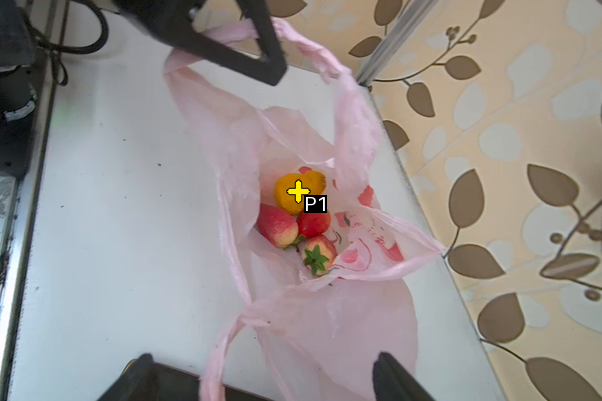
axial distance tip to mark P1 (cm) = 35.1
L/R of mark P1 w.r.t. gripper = right
